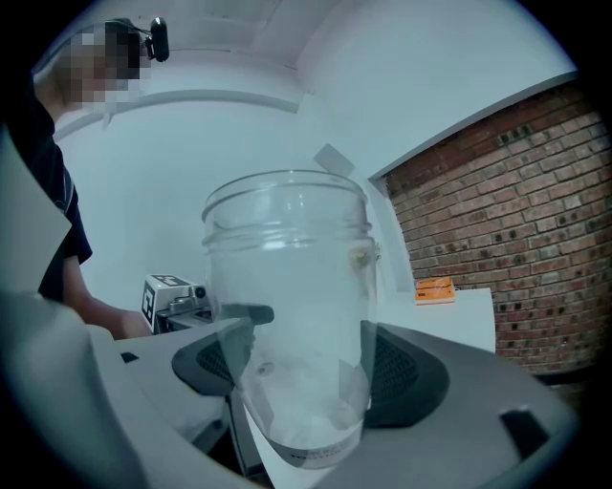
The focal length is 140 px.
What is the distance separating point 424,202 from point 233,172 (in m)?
0.96

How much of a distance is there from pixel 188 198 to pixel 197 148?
0.883 ft

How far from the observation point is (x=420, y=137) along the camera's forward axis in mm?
464

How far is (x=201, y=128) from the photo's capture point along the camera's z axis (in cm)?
50.7

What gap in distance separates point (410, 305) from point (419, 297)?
5.8 cm

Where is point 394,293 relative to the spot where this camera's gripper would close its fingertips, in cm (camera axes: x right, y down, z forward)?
(46.1, 20.2, 55.3)

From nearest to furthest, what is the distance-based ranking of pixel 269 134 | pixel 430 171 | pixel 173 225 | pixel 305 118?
1. pixel 173 225
2. pixel 430 171
3. pixel 269 134
4. pixel 305 118

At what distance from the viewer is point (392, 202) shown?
79.5cm

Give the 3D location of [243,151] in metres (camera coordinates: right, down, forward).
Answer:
(-0.308, -0.455, 0.597)

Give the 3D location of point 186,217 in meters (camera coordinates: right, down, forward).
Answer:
(-0.433, -0.099, 0.430)

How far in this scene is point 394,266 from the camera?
0.70 m

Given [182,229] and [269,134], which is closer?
[182,229]

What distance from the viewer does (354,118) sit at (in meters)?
0.70

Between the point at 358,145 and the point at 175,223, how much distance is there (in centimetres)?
99.7

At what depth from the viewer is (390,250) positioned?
70.8 centimetres

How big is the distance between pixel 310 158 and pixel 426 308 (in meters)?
0.95

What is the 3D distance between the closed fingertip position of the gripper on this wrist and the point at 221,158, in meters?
0.73

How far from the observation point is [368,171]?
0.74 meters

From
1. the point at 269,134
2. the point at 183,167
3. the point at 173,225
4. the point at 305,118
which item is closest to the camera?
the point at 173,225

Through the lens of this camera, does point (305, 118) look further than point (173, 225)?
Yes

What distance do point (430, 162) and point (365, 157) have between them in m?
0.36

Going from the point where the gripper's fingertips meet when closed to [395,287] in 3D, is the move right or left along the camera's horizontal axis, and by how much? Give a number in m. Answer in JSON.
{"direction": "right", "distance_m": 0.475}

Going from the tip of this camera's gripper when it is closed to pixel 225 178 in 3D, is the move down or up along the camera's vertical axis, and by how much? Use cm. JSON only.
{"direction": "up", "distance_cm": 33.5}

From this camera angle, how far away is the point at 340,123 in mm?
771

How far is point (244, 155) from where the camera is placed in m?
0.60

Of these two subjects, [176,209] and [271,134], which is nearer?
[176,209]

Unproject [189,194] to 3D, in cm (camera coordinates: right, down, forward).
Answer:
(-44.9, -19.4, 44.9)
